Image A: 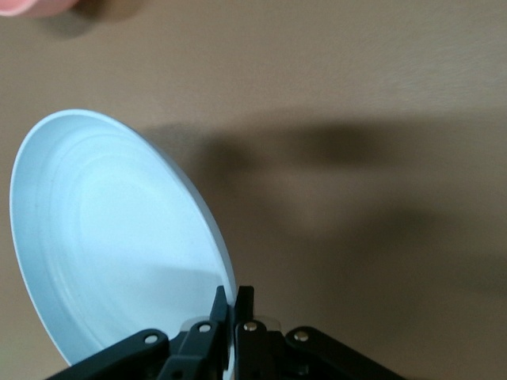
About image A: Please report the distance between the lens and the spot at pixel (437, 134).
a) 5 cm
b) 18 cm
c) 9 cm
b
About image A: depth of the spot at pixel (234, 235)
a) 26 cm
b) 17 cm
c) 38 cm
a
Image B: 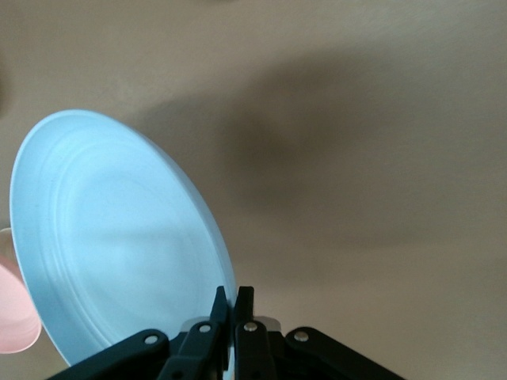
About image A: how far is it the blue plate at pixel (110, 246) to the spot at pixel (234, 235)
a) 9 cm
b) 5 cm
a
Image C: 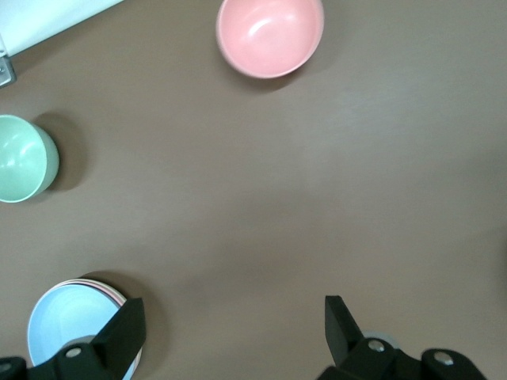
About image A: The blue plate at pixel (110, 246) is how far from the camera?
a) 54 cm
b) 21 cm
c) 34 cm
b
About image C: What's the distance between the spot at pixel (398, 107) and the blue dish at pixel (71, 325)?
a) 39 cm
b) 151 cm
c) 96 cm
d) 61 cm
d
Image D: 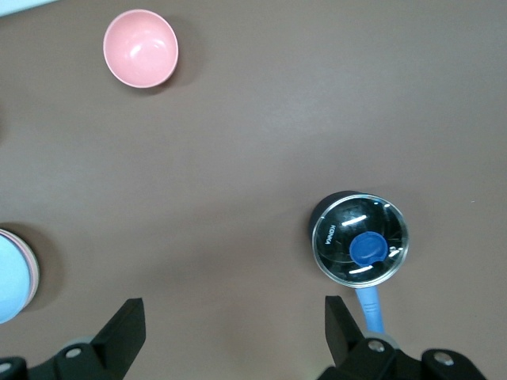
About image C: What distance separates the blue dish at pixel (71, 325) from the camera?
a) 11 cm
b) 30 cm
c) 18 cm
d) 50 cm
d
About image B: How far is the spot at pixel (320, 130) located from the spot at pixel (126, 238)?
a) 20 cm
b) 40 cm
a
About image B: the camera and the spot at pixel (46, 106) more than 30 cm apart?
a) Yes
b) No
a
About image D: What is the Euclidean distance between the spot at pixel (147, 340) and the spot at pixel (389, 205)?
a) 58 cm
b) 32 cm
a
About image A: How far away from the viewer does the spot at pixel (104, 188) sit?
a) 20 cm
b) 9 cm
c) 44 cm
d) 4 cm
a
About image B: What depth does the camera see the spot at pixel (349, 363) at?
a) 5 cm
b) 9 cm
b
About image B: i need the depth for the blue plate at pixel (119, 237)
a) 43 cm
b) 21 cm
b
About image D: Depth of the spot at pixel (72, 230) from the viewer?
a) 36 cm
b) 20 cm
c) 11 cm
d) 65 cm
d
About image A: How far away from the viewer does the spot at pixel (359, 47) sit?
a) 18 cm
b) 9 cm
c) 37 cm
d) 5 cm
a
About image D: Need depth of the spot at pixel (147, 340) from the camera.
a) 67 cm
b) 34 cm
a
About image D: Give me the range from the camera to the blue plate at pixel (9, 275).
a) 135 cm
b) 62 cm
b
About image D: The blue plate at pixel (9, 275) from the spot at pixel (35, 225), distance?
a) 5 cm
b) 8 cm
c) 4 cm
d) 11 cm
d
